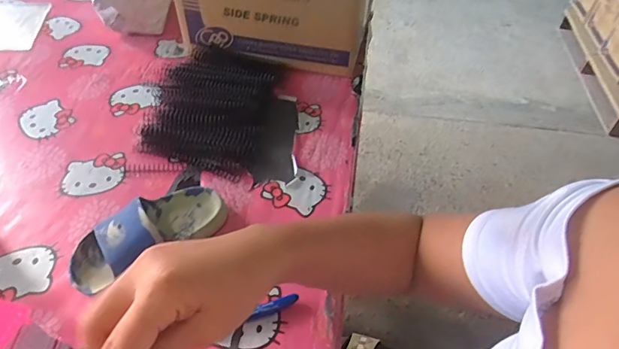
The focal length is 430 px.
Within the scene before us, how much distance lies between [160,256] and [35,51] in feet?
2.336

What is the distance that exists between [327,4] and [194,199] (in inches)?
14.02

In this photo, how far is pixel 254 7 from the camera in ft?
2.230

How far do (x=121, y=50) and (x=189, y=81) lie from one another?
189 millimetres

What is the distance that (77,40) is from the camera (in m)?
0.805

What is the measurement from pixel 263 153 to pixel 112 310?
385mm

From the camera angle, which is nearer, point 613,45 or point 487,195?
point 487,195

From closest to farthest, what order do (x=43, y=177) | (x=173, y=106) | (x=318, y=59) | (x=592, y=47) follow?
1. (x=43, y=177)
2. (x=173, y=106)
3. (x=318, y=59)
4. (x=592, y=47)

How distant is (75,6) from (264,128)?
57.2cm

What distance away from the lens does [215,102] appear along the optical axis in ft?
2.059

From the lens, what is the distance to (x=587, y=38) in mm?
2319

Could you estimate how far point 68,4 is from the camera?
0.895 meters

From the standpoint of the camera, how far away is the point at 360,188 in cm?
172.8

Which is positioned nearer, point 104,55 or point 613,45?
point 104,55

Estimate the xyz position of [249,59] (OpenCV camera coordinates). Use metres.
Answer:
(-0.102, -0.195, 0.733)

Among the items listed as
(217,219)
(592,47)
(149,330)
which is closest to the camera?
(149,330)

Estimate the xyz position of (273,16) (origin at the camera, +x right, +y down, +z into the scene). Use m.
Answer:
(-0.057, -0.252, 0.685)

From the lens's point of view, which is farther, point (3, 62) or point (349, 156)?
point (3, 62)

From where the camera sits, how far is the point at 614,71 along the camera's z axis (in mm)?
1958

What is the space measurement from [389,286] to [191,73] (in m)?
0.473

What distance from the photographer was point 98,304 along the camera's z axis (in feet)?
0.785

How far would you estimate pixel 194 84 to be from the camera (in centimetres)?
66.0

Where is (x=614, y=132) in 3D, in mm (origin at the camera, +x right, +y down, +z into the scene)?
(1335, -182, 1880)
